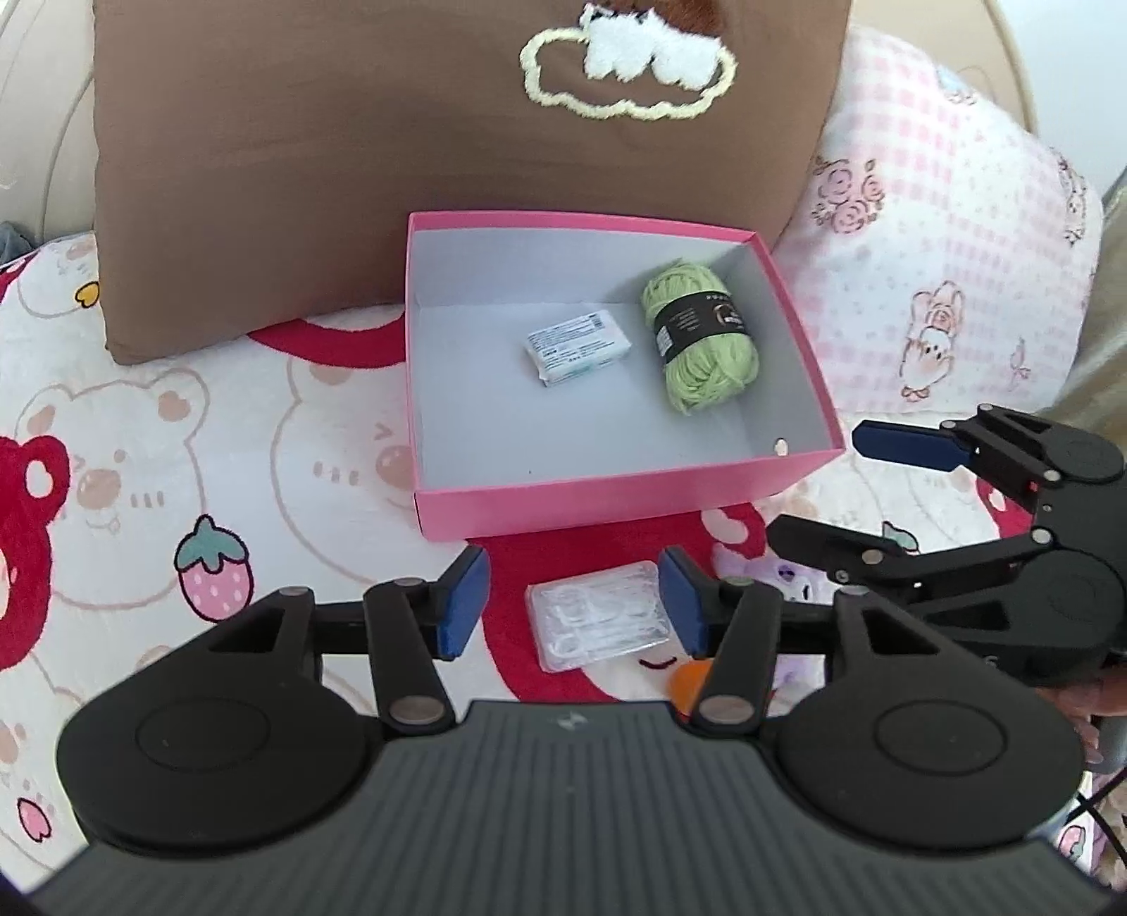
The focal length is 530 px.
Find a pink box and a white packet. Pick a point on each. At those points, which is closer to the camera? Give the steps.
Pink box: pixel (620, 493), depth ≈ 31.5 cm
White packet: pixel (578, 347), depth ≈ 41.9 cm
Compare the depths: 31.5 < 41.9
Answer: pink box
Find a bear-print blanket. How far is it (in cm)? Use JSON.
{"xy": [212, 437], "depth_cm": 34.1}
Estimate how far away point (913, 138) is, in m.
0.352
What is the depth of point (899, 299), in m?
0.433
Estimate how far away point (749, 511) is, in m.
0.418
